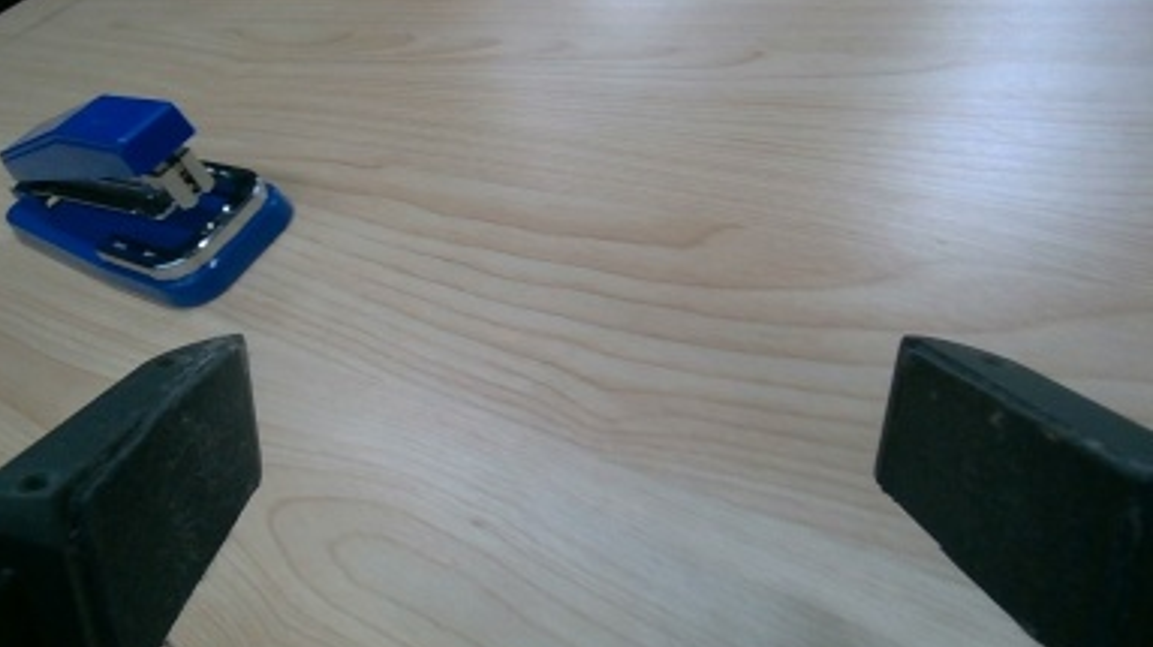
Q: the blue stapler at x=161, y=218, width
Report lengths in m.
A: 0.088 m
